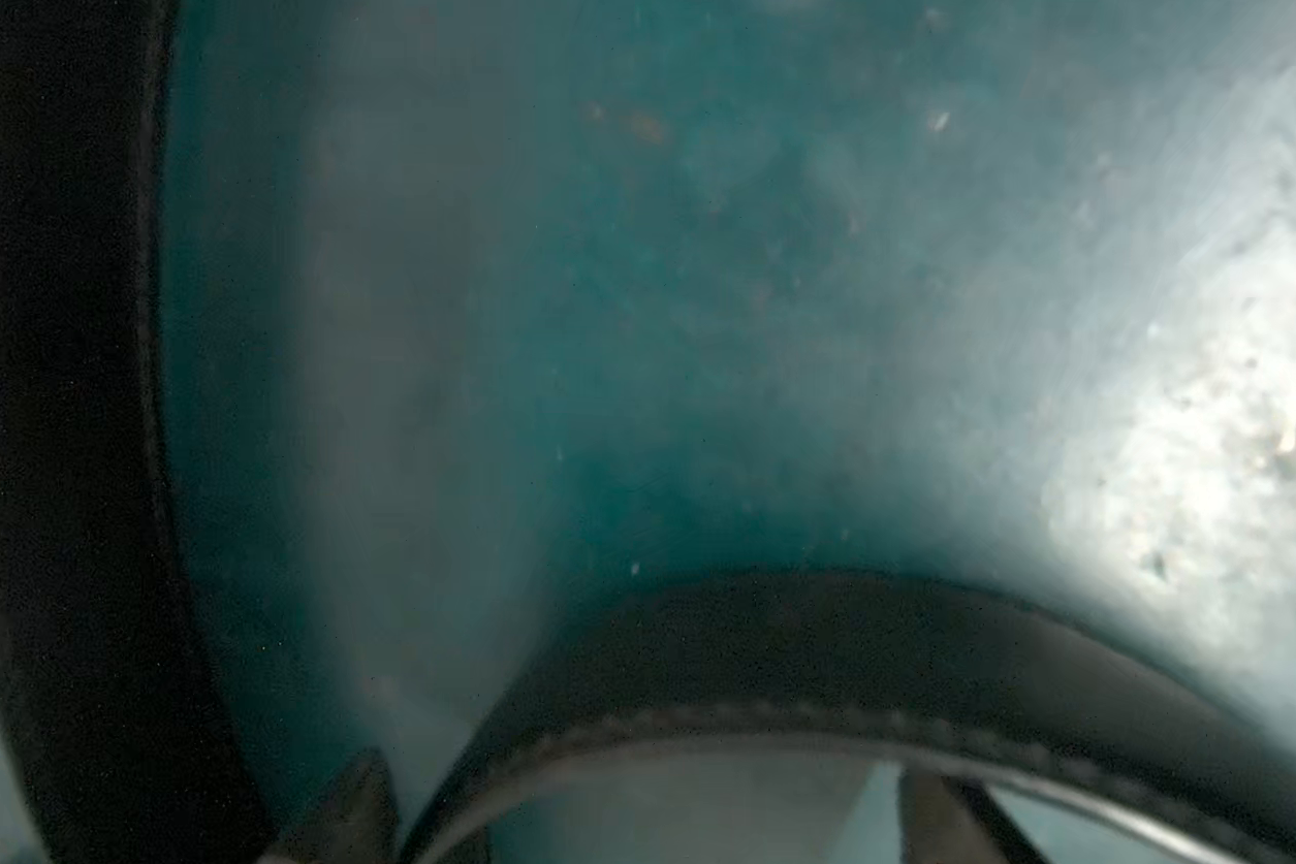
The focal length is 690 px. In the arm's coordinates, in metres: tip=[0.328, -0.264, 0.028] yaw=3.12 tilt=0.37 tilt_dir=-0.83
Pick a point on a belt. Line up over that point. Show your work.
Belt: at (865, 685)
Where the gripper would land: (659, 710)
Gap right in the image ≈ 0.029 m
Gap up in the image ≈ 0.026 m
Image right, in the arm's axes = (cos(yaw), sin(yaw)) = (cos(3.12), sin(3.12)) = (-1.000, 0.022)
Image up, in the arm's axes = (-sin(yaw), cos(yaw)) = (-0.022, -1.000)
Move = gap right * image right + gap up * image up = 0.029 * (-1.000, 0.022) + 0.026 * (-0.022, -1.000) = (-0.030, -0.025) m
Target = tip + move = (0.328, -0.264) + (-0.030, -0.025) = (0.298, -0.289) m
Distance to move = sqrt((-0.030)^2 + (-0.025)^2) = 0.039 m
Lined up already (within 0.02 m)? 0.039 >= 0.02, so no
